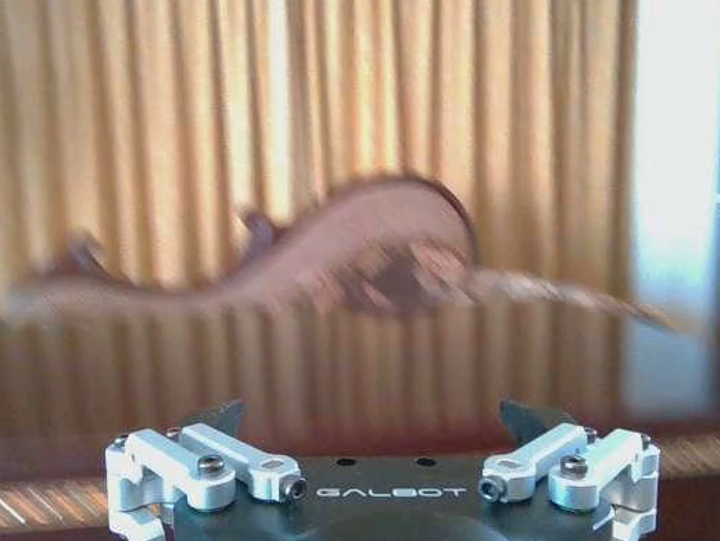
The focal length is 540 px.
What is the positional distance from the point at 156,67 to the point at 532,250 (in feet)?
6.134

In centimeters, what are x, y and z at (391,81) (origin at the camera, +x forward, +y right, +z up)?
(246.1, 14.3, 85.0)

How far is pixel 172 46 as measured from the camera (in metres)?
2.302

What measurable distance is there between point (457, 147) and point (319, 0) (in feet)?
2.900

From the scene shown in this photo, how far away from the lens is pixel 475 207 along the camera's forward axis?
8.337 feet

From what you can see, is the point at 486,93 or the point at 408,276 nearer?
the point at 408,276

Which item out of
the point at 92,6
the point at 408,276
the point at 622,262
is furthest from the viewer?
the point at 622,262

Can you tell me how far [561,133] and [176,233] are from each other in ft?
5.994

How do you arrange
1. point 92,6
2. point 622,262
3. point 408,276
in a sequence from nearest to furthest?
point 408,276 < point 92,6 < point 622,262

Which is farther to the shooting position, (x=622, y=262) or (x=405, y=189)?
(x=622, y=262)

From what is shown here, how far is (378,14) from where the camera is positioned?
2.432 meters

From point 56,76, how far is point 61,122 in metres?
0.188

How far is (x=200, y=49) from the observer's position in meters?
2.316

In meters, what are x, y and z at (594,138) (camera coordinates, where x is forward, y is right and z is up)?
(2.607, 1.110, 0.627)

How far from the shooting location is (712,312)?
1805 millimetres

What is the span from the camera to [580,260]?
8.704 feet

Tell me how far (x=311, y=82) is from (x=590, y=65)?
130.7cm

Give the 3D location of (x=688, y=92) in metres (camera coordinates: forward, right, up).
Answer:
(1.898, 1.130, 0.613)

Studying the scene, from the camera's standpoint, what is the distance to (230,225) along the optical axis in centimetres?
238.1

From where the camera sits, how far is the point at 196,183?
2.363m

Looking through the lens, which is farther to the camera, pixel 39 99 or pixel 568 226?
pixel 568 226

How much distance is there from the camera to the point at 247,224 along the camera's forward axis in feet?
6.195

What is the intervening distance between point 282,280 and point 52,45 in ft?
4.792
